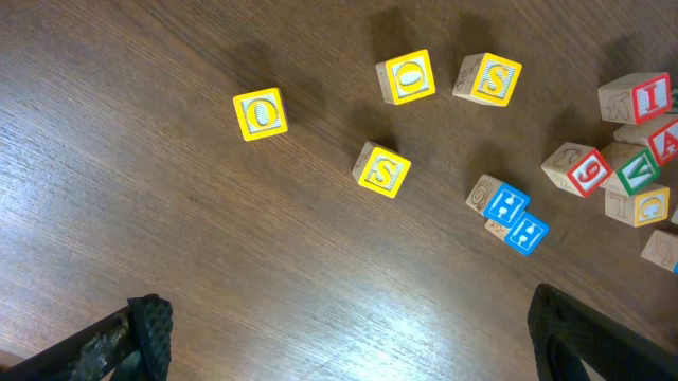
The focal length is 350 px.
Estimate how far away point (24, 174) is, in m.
0.252
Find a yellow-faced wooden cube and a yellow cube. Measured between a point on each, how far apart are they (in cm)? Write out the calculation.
Yellow-faced wooden cube: pixel (382, 167), depth: about 25.0 cm
Yellow cube: pixel (260, 110), depth: about 22.9 cm
Gap across the image: about 9.2 cm
Depth gap = 25.0 - 22.9 = 2.1 cm
Total distance = sqrt(gap across the image^2 + depth gap^2) = sqrt(9.2^2 + 2.1^2) = 9.4 cm
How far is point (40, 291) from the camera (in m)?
0.280
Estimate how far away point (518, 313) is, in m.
0.344
